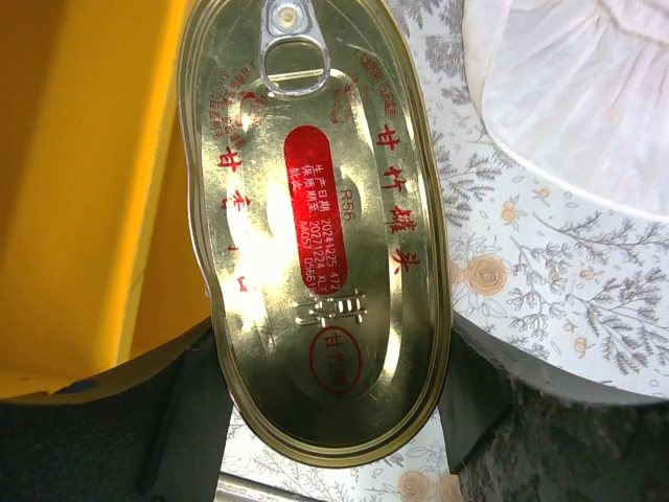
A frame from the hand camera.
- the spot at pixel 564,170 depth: 408mm.
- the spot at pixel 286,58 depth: 112mm.
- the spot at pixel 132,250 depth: 240mm.
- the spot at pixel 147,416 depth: 69mm.
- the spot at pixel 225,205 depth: 111mm.
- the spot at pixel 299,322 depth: 109mm.
